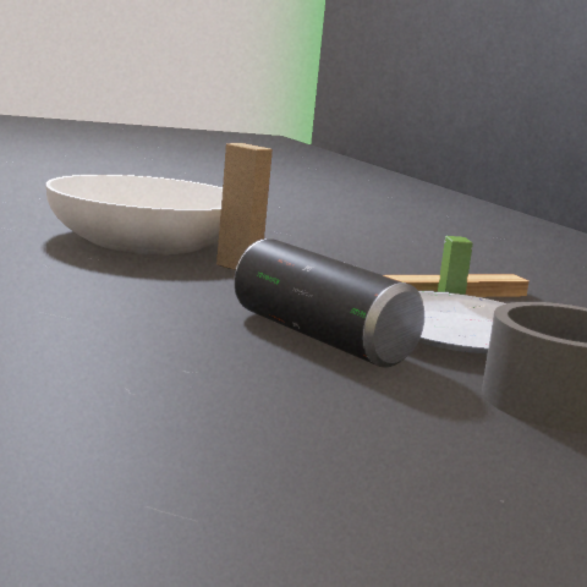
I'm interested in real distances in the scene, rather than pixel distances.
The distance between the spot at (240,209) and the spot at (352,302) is 233 millimetres.
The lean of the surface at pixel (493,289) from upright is 0°.
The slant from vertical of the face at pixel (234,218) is 0°.
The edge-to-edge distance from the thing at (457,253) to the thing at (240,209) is 149 millimetres.
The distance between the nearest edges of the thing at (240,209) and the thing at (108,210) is 5 millimetres.
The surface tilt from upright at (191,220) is 10°.
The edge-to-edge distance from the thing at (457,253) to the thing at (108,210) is 185 millimetres.
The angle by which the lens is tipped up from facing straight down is 75°.
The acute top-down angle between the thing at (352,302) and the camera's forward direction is 42°.
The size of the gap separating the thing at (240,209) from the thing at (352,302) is 99 millimetres.
